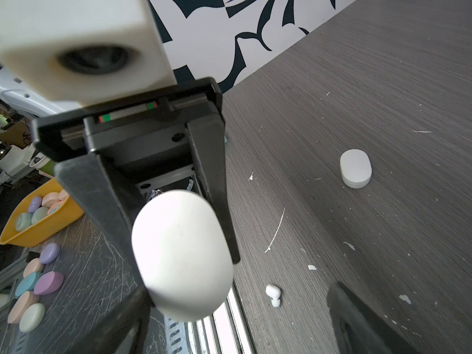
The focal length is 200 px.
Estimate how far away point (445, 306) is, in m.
0.217
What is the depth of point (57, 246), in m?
0.522
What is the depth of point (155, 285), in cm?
8.9
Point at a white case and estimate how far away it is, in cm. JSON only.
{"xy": [182, 254], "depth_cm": 9.0}
